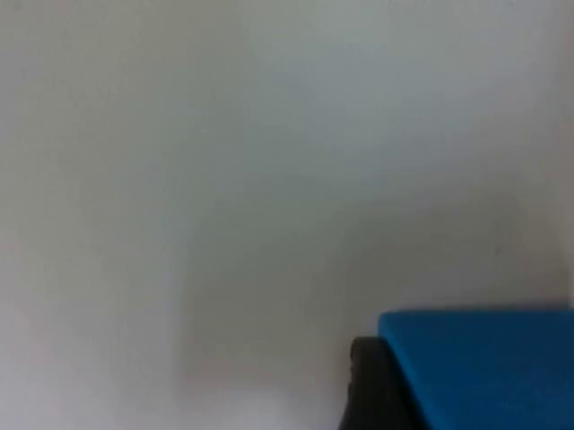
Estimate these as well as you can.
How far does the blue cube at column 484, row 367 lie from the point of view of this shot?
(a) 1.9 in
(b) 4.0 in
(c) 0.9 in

b

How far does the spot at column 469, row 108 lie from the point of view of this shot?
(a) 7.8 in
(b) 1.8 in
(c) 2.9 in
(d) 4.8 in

d

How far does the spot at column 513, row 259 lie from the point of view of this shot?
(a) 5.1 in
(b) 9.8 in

a

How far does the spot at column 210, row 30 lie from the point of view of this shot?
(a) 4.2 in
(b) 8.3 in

a

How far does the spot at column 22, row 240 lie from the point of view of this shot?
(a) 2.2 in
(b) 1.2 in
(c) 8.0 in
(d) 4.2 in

d

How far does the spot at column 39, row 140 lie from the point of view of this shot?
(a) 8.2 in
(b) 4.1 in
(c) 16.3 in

b

